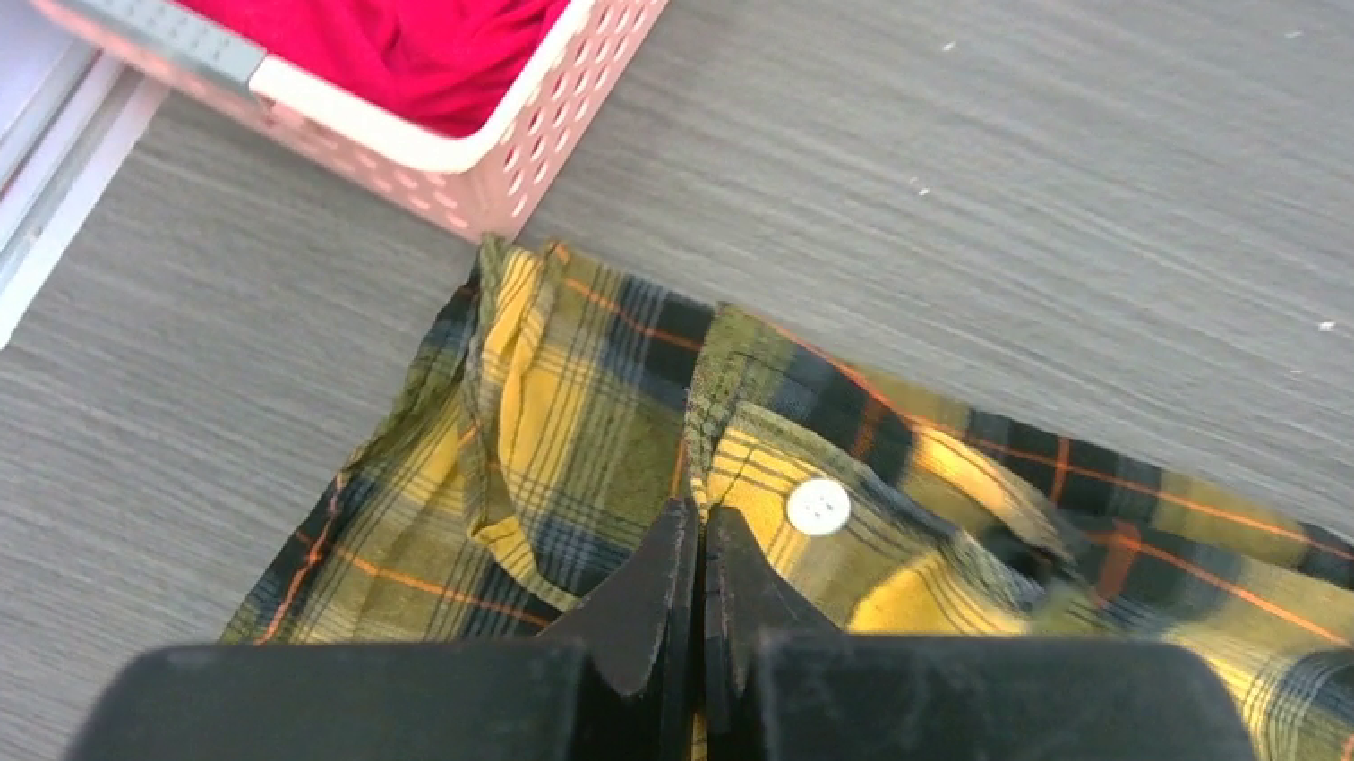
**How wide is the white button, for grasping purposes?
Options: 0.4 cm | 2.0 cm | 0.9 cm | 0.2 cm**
2.0 cm

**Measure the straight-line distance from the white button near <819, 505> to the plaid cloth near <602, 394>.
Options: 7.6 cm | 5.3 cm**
7.6 cm

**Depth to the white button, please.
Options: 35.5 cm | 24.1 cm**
24.1 cm

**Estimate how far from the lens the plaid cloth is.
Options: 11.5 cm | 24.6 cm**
24.6 cm

